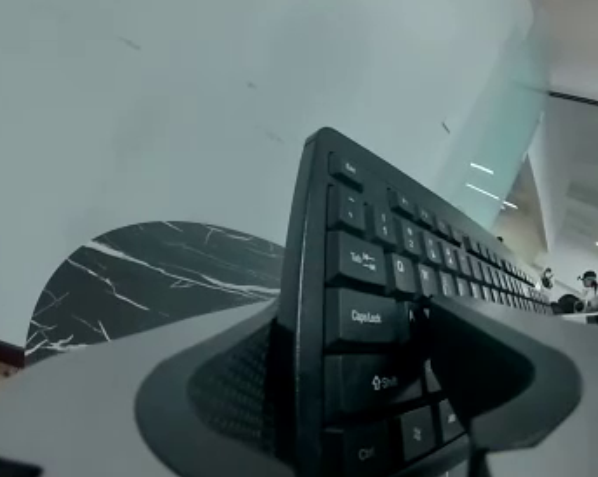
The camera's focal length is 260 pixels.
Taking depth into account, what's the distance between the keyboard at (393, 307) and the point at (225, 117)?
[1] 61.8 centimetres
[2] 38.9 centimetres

[1]

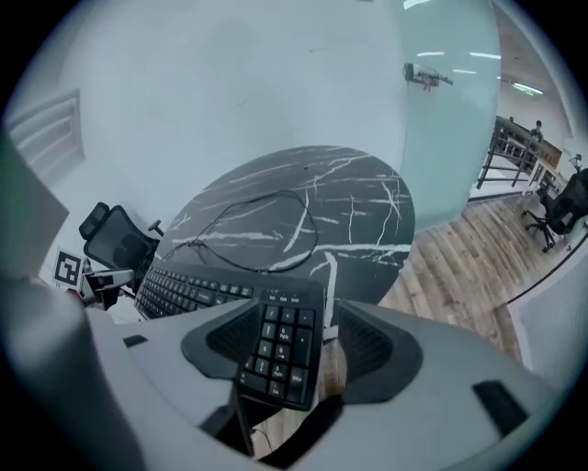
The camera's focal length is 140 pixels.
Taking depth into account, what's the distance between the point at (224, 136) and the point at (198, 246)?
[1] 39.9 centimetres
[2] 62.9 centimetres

[2]

